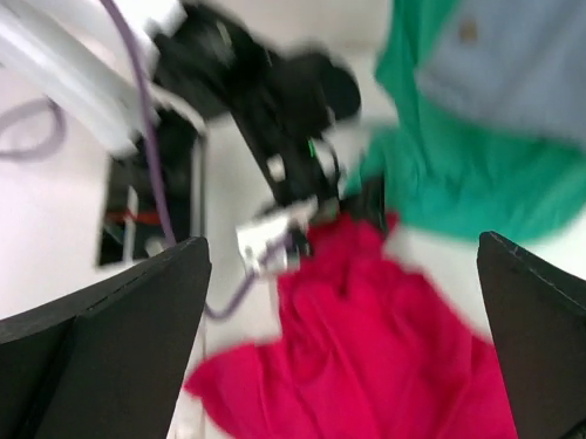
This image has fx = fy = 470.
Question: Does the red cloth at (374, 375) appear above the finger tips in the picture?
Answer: nope

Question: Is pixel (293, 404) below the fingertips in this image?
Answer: yep

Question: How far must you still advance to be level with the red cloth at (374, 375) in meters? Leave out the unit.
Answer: 0.089

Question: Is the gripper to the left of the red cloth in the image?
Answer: yep

